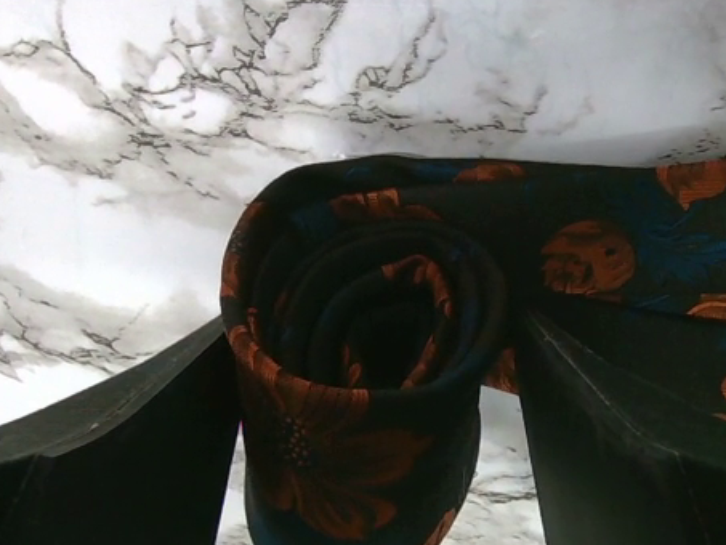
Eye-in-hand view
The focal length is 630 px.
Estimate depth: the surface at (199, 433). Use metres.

That's 0.118m.

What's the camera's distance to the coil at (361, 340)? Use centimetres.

Around 15.8cm.

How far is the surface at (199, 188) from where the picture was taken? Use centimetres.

Roughly 19.9cm.

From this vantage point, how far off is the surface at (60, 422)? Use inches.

That's 3.5in.

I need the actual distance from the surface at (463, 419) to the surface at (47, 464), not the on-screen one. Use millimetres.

Best guess: 78mm.

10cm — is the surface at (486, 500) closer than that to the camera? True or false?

false

